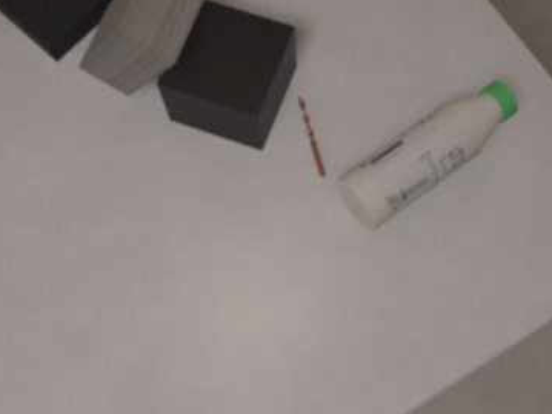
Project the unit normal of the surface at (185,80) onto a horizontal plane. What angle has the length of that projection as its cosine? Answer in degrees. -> 90
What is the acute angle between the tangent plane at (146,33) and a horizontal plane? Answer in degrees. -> 33
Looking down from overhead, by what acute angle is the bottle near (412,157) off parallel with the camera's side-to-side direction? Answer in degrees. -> 36
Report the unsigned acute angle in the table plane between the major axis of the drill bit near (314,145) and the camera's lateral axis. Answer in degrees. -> 76
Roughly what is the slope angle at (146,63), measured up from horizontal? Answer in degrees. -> 90
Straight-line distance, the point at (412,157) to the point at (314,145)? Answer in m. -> 0.087
